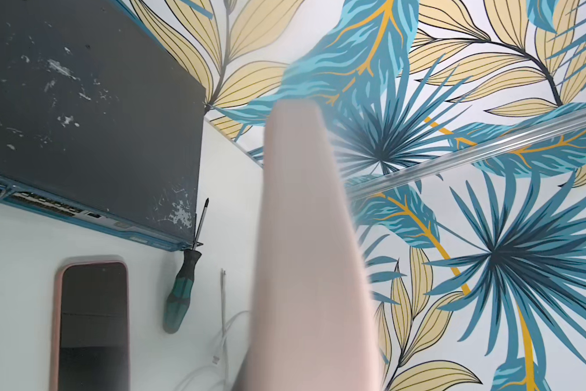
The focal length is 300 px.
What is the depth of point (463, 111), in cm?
72.6
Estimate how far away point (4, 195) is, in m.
0.269
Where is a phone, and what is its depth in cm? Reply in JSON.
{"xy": [89, 377], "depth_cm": 29.4}
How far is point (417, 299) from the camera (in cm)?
77.7
